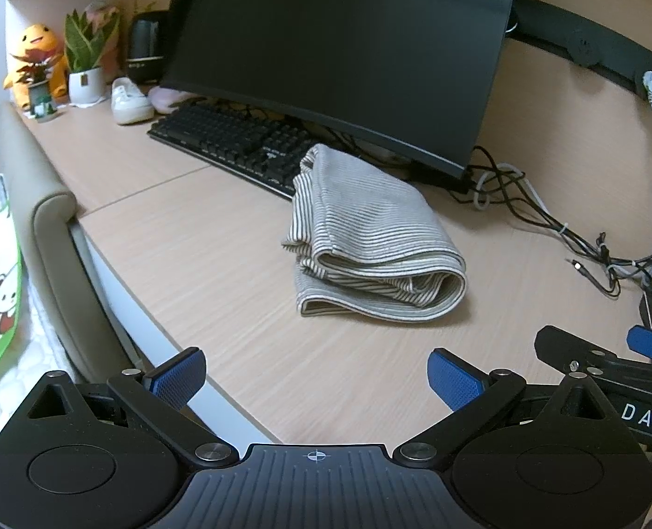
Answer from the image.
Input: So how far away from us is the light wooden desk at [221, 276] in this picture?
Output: Roughly 13.3 inches from the viewpoint.
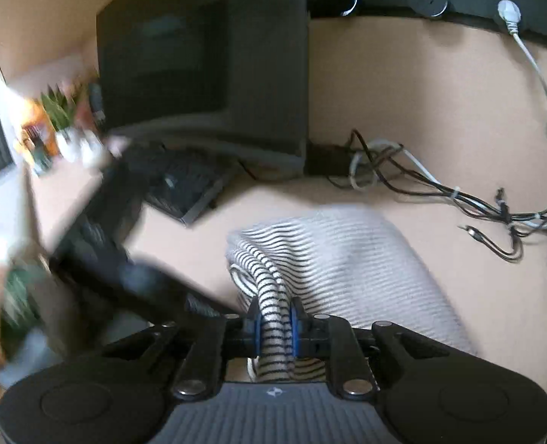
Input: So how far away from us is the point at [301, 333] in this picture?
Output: Roughly 3.6 inches from the viewpoint.
